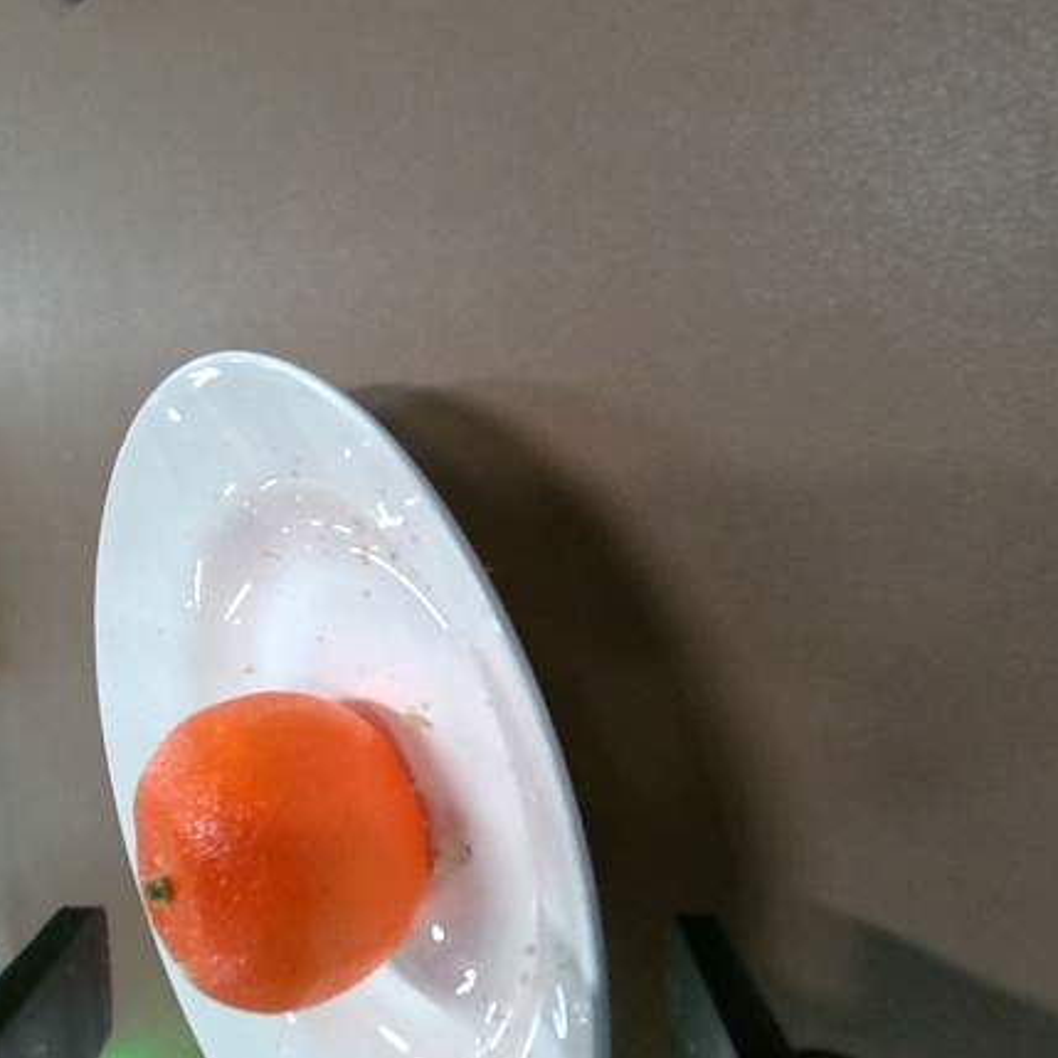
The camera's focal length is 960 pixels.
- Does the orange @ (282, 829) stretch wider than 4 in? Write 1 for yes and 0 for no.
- 0
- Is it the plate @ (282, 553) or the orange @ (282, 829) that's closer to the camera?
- Between the plate @ (282, 553) and the orange @ (282, 829), the one that comes first in depth is the orange.
